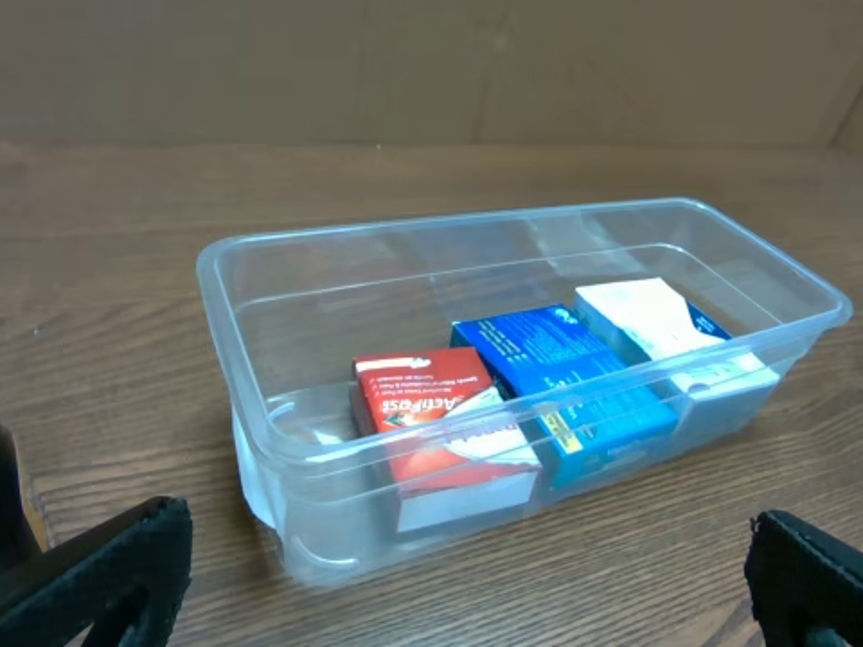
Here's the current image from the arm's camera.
To end up at the container at 328,295, should the blue box at 543,353 be nudged left or right? left
i'm wondering: would 17 in forward leave the fingertips short of the blue box at 543,353? No.
